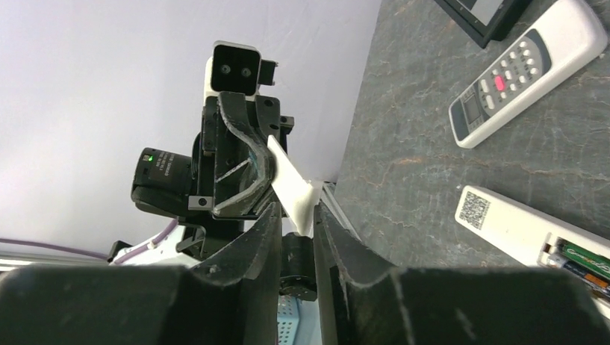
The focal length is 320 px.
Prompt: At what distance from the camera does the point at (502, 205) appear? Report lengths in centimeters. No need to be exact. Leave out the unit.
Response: 25

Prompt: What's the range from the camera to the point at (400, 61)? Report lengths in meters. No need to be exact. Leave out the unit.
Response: 0.50

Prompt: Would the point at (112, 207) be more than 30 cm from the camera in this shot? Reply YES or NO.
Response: YES

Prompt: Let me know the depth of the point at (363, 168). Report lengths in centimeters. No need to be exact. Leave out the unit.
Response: 58

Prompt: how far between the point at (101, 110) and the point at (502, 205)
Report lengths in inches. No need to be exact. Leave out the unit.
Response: 29

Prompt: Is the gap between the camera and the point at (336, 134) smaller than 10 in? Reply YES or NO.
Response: NO

